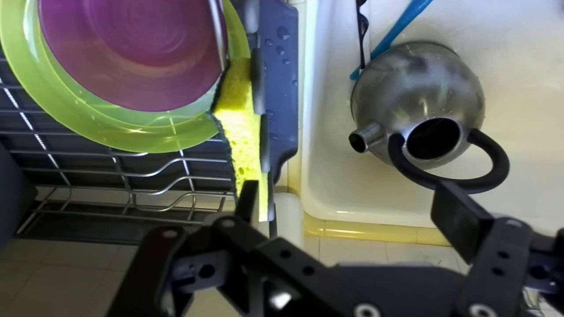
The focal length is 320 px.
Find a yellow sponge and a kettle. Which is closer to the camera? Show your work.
Yellow sponge: pixel (238, 121), depth ≈ 20.6 cm
Kettle: pixel (417, 107), depth ≈ 44.2 cm
Compare the depths: 20.6 < 44.2
Closer to the camera: yellow sponge
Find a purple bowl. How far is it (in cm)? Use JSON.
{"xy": [134, 46], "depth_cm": 27.5}
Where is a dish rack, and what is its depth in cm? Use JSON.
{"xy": [116, 190], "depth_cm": 43.4}
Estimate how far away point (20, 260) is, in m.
0.48
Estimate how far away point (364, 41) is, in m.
0.49
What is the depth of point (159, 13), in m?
0.27
